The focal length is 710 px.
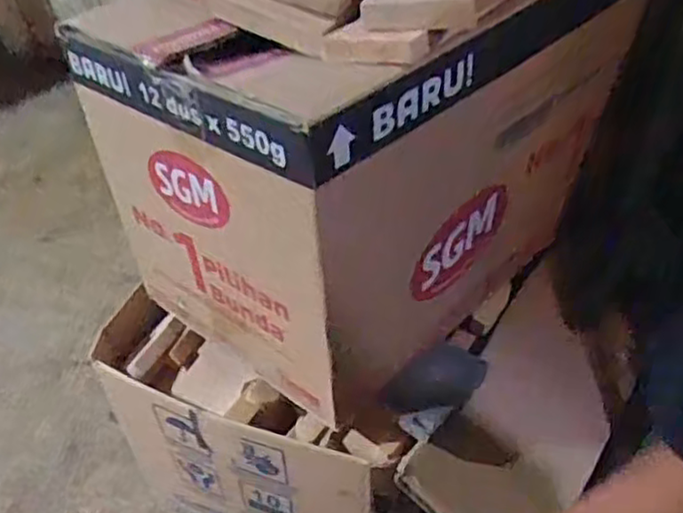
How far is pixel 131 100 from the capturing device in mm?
473

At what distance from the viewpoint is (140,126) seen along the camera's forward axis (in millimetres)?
483

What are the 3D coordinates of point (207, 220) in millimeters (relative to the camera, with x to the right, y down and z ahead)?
(-93, -23, 490)

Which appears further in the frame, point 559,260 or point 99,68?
point 559,260

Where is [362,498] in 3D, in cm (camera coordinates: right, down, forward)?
(1.6, 19.3, 54.8)

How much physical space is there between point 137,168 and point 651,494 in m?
0.399

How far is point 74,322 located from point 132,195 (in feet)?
1.764

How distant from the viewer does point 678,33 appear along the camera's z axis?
1.842ft

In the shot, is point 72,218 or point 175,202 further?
point 72,218

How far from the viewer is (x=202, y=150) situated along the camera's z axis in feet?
1.456

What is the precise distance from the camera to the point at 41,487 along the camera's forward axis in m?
0.821

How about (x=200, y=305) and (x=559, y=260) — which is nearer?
(x=200, y=305)

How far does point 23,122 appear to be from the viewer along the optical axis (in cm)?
140.2

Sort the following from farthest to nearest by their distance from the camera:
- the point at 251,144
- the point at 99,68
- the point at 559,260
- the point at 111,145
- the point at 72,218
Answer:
the point at 72,218 > the point at 559,260 > the point at 111,145 > the point at 99,68 > the point at 251,144

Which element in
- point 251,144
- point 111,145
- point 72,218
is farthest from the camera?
point 72,218

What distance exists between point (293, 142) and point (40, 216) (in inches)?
37.26

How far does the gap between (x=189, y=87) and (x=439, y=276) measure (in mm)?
230

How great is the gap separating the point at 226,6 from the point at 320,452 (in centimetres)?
32.0

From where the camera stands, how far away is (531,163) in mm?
563

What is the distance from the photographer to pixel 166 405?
58.9cm

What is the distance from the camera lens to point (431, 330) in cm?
60.4

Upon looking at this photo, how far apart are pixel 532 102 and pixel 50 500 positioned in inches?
27.14

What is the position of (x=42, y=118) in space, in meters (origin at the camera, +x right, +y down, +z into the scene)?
(-0.583, -0.261, 1.390)
